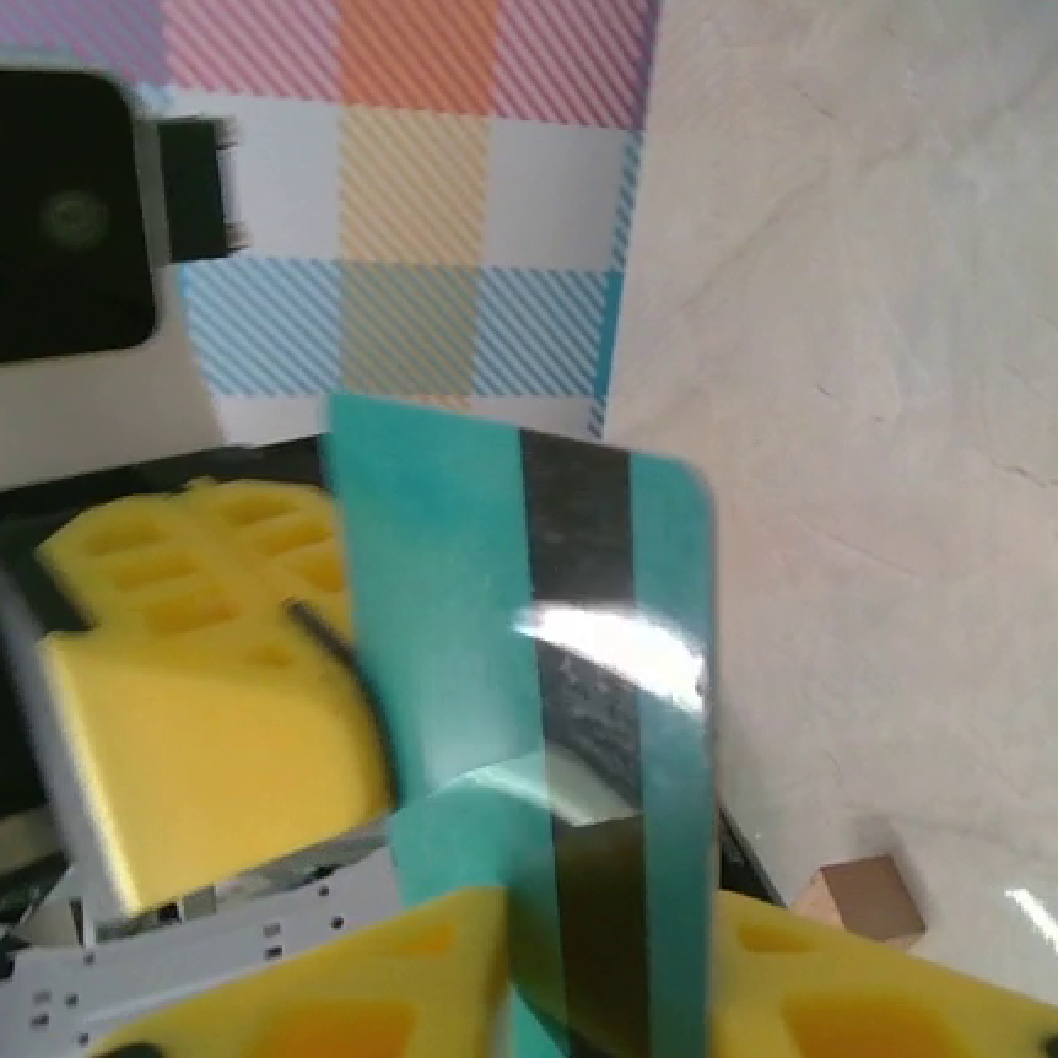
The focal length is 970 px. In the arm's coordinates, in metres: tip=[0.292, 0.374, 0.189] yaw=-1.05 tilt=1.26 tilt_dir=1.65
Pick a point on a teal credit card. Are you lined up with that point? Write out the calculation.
Teal credit card: at (531, 570)
Where the gripper would land if lowered vertically: right of the picture
Error right in the picture ≈ 0.018 m (measured in the arm's xy plane; from this camera angle, the point appears left of the landing spot)
Error up in the picture ≈ 0.036 m
Picture right, in the arm's axes = (cos(yaw), sin(yaw)) = (cos(-1.05), sin(-1.05)) = (0.498, -0.867)
Picture up, in the arm's axes = (-sin(yaw), cos(yaw)) = (0.867, 0.498)
Move = error right · picture right + error up · picture up = 0.018 · (0.498, -0.867) + 0.036 · (0.867, 0.498) = (0.040, 0.002) m
Target = tip + move = (0.292, 0.374) + (0.040, 0.002) = (0.332, 0.376) m
Distance to move = √(0.040² + 0.002²) = 0.040 m
Lined up (within 0.02 m)? 0.040 ≥ 0.02, so no
